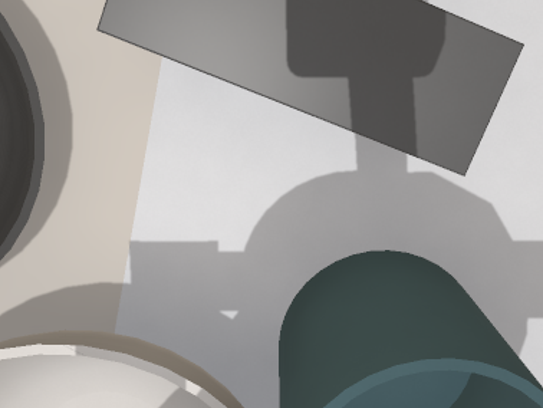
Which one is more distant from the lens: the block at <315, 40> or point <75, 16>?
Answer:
point <75, 16>
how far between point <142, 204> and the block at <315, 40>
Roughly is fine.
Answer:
approximately 97mm
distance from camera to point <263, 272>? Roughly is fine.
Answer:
approximately 248mm
